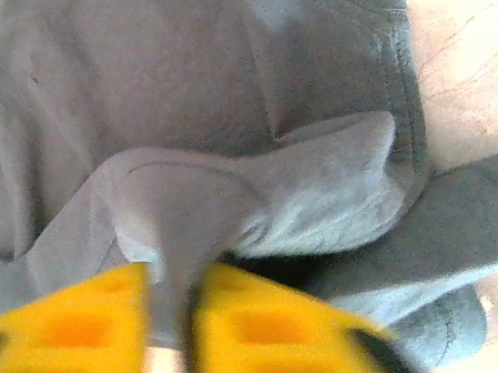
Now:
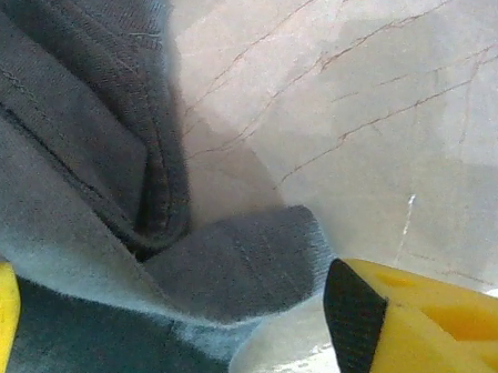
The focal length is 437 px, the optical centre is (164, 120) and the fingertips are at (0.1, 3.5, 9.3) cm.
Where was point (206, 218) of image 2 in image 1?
[441, 143]
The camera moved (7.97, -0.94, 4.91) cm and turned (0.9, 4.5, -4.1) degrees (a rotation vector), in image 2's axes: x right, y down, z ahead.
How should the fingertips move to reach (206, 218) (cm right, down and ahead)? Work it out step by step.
In image 1: (441, 143)
Lens distortion: small
With the camera's turn undone = (441, 143) rotated by (-0.9, -4.5, 4.1) degrees = (393, 166)
Disparity in x = 393 - 206 = 187 px
Pixels from centre = 393 - 164 = 229 px
Depth = (focal length · move right - pixels from centre · move ahead) / disparity = (437 · 7.97 - 229 · 4.91) / 187 = (3482.89 - 1124.39) / 187 = 2358.5 / 187 = 12.6 cm
Right of the camera = (x - centre x) · depth / focal length = (206 - 164) · 12.6 / 437 = 1.2 cm
Down from the camera = (y - centre y) · depth / focal length = (218 - 120) · 12.6 / 437 = 2.8 cm
Offset = (right, down, depth) - fingertips = (1.2, 2.8, 12.6) - (0.1, 3.5, 9.3) = (1.1, -0.7, 3.3) cm
Between the fingers? no
